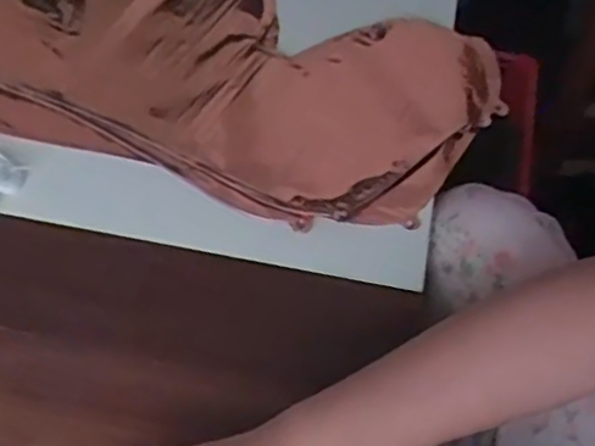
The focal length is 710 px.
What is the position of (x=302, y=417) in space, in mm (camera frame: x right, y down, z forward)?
(3, 96, 345)

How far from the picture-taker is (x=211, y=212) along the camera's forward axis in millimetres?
461

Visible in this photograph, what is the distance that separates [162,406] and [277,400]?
62 mm

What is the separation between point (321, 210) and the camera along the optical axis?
45.6 cm

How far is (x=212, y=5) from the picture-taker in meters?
0.571

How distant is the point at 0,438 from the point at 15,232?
5.05 inches

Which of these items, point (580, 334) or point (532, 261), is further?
point (532, 261)

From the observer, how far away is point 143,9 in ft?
1.876

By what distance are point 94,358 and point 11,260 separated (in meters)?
0.084

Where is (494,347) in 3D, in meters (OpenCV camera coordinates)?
(0.100, 0.063, 0.352)

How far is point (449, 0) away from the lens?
0.681 metres

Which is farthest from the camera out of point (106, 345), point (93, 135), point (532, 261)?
point (93, 135)

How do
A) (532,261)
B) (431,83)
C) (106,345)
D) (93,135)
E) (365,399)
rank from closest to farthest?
(365,399) → (106,345) → (532,261) → (93,135) → (431,83)

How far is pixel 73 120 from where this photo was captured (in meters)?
0.493

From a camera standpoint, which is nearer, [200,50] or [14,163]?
[14,163]

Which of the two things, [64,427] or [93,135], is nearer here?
[64,427]

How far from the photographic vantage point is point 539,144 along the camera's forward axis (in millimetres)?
985

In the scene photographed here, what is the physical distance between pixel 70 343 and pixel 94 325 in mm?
16

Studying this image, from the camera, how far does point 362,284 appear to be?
1.419ft

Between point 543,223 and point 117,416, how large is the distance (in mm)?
293

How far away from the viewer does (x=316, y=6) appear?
698 mm

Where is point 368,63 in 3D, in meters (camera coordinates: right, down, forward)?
(0.055, -0.121, 0.542)

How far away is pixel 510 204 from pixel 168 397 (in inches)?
10.00
